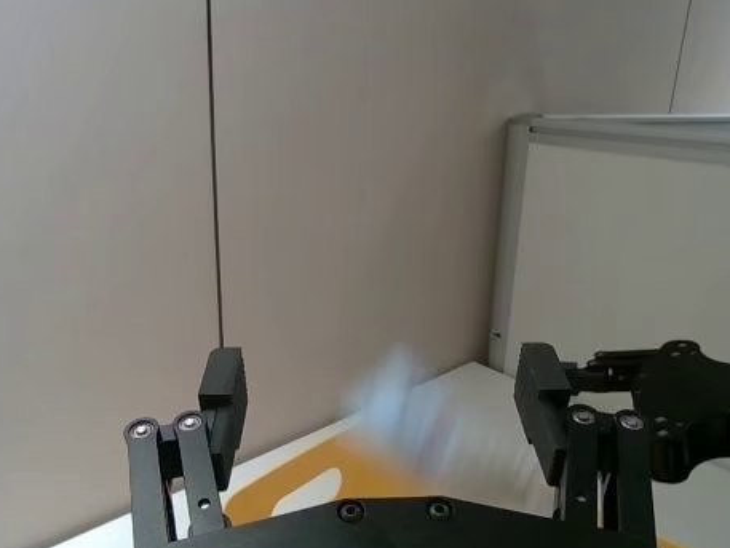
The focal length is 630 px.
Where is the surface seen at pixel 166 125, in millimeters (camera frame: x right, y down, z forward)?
(-161, -121, 513)

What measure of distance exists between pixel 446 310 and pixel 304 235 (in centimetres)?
30.6

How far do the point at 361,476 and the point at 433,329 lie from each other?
1.219ft

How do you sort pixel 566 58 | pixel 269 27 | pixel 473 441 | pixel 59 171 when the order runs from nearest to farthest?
pixel 59 171 → pixel 269 27 → pixel 473 441 → pixel 566 58

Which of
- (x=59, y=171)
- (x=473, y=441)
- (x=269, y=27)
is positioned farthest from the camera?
(x=473, y=441)

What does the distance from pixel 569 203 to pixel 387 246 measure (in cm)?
25.2

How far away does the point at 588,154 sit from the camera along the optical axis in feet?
2.566

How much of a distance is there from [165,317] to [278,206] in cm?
15.3

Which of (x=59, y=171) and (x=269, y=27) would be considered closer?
(x=59, y=171)

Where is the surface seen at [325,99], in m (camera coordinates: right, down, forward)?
(-0.039, -0.169, 0.617)

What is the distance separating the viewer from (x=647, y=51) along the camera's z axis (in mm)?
1045

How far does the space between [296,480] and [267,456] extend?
240mm

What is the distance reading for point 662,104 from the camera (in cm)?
114.8

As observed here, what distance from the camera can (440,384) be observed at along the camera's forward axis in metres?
0.909

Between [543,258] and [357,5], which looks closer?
[357,5]

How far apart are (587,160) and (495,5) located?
0.217 meters

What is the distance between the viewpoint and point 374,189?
27.86 inches

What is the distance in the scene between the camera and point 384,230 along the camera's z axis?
2.439ft

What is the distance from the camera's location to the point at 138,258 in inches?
21.16

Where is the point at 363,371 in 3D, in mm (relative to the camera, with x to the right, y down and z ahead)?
(-2, 127, 816)

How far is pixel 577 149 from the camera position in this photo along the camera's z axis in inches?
31.16

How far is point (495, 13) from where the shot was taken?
0.751 meters

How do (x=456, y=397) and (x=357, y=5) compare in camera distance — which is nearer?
(x=357, y=5)
